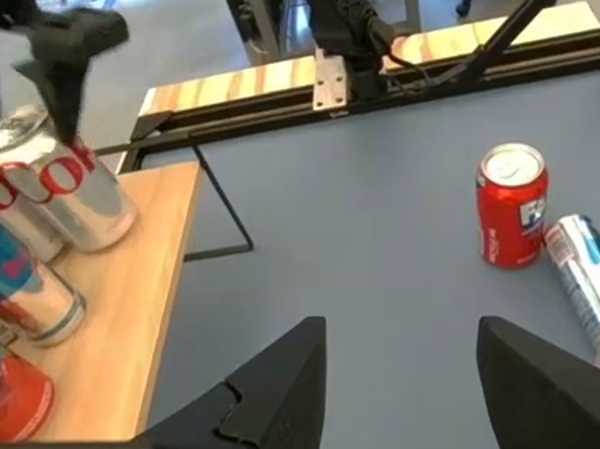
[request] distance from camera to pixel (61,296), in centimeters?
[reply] Somewhere near 41.3 centimeters.
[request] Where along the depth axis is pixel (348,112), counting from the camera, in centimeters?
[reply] Roughly 77.2 centimeters.
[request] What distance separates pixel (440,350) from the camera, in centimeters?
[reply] 48.4 centimeters from the camera.
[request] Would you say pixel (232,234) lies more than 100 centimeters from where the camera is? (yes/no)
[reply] No
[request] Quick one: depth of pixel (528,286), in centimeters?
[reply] About 50.0 centimeters.
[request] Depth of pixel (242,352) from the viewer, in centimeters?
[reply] I'd estimate 55.2 centimeters.
